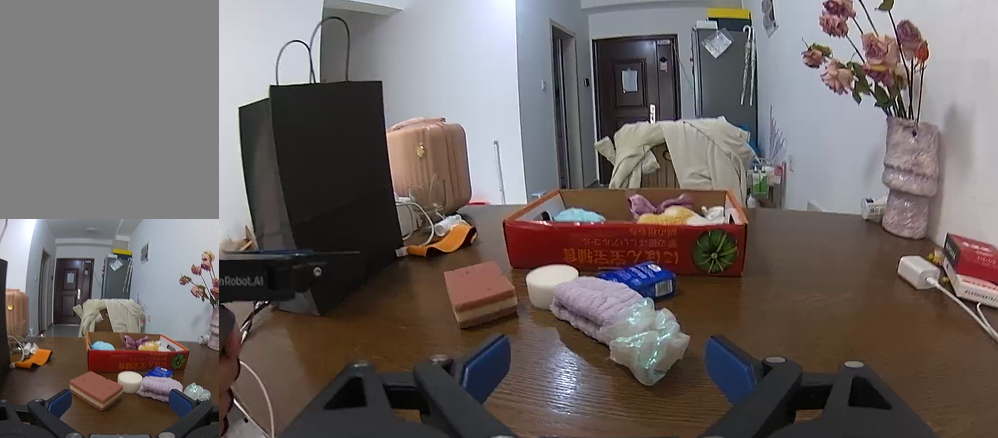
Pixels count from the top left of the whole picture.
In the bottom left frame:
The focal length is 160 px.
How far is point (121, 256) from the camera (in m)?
2.83
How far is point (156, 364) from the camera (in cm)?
46.9
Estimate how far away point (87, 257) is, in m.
4.08
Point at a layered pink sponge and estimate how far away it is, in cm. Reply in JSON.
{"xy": [97, 389], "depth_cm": 31.1}
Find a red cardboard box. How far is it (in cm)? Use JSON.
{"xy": [136, 359], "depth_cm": 44.9}
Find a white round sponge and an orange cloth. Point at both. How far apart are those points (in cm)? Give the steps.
White round sponge: at (129, 381), depth ≈ 35.4 cm
Orange cloth: at (36, 358), depth ≈ 46.5 cm
Gap across the image ≈ 29.7 cm
Depth gap = 46.5 - 35.4 = 11.1 cm
Total distance = sqrt(gap across the image^2 + depth gap^2) = sqrt(29.7^2 + 11.1^2) = 31.7 cm
